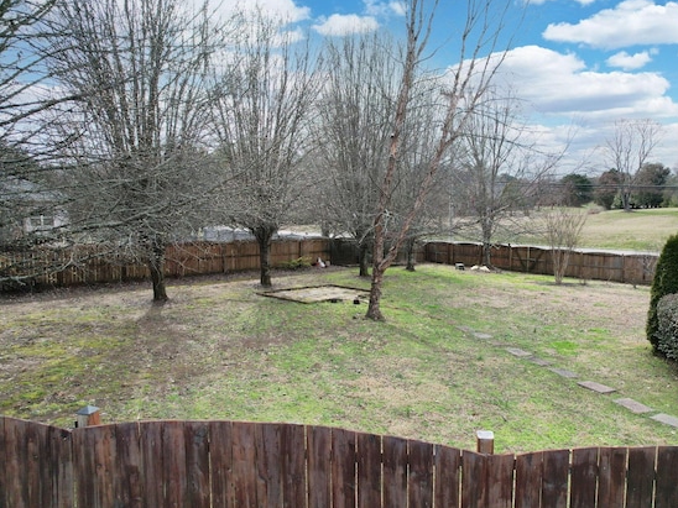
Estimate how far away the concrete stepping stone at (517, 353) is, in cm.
768.8
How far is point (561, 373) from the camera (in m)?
6.799
